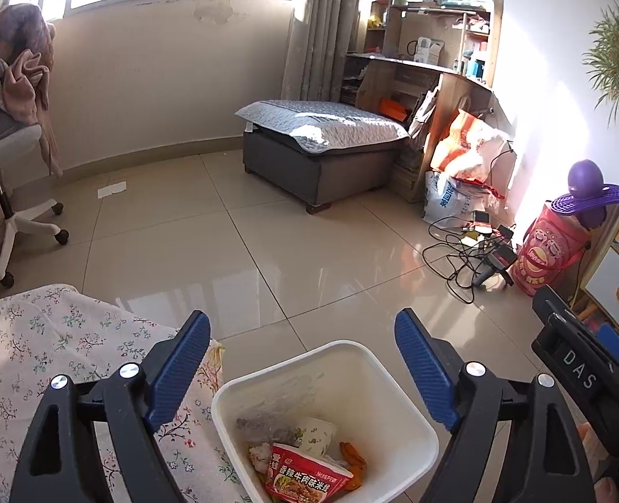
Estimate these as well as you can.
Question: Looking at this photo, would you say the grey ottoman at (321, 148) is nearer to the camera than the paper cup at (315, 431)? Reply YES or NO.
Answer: NO

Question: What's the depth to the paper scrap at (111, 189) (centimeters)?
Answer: 114

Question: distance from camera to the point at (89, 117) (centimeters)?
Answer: 106

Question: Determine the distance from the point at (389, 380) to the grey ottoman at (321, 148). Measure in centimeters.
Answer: 78

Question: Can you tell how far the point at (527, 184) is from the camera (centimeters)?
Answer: 95

